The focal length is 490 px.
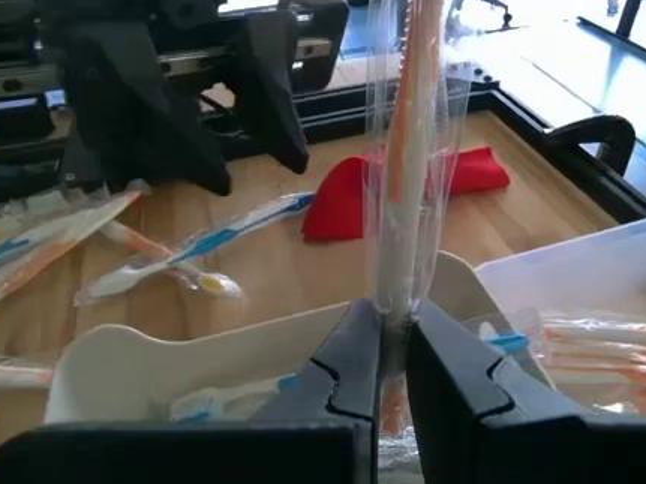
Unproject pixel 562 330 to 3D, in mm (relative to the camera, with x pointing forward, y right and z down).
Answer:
(265, 134, 49)

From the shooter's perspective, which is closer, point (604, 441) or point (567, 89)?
point (604, 441)

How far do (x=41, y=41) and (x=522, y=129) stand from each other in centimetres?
41.0

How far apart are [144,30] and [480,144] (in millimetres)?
345

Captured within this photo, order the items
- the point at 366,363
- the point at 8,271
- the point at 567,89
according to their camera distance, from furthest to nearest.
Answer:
the point at 567,89 > the point at 8,271 > the point at 366,363

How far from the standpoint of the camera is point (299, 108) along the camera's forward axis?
51.6 centimetres

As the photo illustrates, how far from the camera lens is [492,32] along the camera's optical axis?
9.709 ft

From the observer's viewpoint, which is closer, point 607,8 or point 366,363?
point 366,363

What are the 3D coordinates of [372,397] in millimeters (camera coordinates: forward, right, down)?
(64, 7, 20)

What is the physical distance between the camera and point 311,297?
33.6 centimetres

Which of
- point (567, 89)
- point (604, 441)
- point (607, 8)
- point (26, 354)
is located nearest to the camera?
point (604, 441)

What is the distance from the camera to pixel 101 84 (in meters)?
0.20

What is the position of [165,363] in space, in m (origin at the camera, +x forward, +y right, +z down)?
(0.249, -0.078, 0.061)

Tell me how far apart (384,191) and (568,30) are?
11.401 feet

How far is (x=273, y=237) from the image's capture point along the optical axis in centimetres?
38.3

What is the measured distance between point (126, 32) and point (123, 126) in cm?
3.8

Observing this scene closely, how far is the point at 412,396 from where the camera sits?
0.09 metres

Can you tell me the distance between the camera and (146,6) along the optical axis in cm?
21.6

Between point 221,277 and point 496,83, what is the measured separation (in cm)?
36.8

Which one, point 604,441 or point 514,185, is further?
point 514,185

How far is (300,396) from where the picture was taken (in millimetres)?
63

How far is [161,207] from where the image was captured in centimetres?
42.0

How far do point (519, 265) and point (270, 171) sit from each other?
261 millimetres
